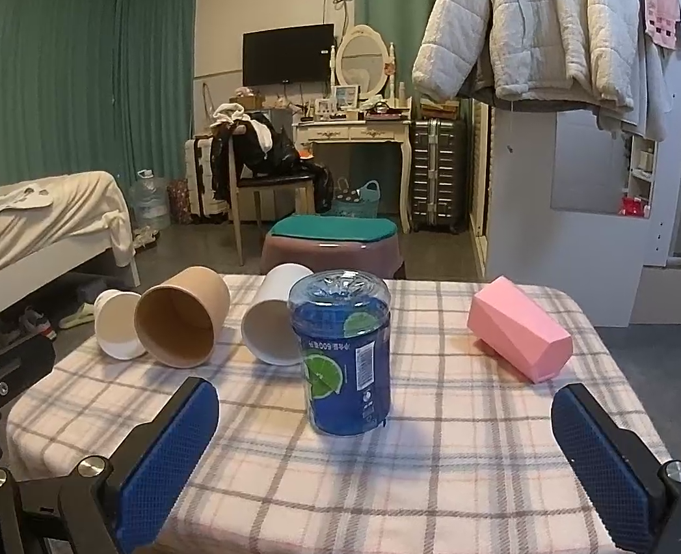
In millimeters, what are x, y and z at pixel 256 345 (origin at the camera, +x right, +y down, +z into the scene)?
(-81, 65, 377)

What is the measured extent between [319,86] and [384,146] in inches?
28.39

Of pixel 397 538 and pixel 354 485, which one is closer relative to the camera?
pixel 397 538

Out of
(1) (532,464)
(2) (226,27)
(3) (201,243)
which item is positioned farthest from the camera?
(2) (226,27)

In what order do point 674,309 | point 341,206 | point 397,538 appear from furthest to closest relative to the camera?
point 341,206 → point 674,309 → point 397,538

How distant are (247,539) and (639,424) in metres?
0.303

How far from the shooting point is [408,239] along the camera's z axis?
7.922 feet

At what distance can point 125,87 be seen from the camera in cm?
321.4

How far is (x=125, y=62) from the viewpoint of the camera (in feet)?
10.171

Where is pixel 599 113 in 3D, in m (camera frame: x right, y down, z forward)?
(0.821, -0.530, 1.017)

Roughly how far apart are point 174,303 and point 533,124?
1.165 meters

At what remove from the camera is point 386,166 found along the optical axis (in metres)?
2.597

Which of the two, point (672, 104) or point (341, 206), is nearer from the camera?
point (672, 104)

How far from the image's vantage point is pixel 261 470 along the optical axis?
256mm

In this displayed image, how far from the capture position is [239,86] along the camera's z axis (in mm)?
2902

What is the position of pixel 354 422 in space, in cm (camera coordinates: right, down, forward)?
(0.9, 10.6, 28.2)

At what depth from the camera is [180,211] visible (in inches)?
119.52

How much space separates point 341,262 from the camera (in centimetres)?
88.6

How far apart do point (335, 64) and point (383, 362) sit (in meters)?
2.767

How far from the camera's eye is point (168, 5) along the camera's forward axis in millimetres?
2804

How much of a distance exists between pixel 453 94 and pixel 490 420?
3.054 feet

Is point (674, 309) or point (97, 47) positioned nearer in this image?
point (674, 309)

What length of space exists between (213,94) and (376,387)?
10.935 ft
